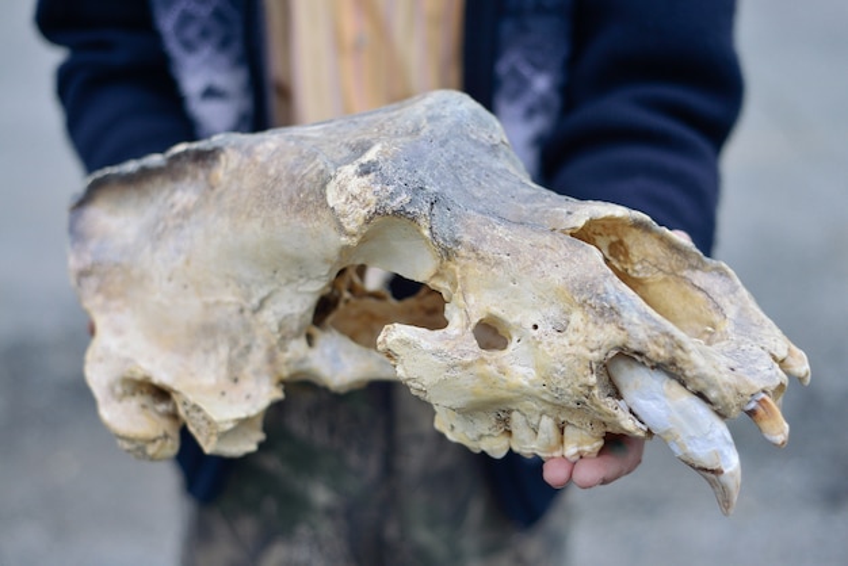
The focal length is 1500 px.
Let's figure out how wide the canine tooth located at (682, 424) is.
0.029 m
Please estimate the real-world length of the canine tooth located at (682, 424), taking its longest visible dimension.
0.095 m
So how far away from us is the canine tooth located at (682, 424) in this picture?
0.776 m
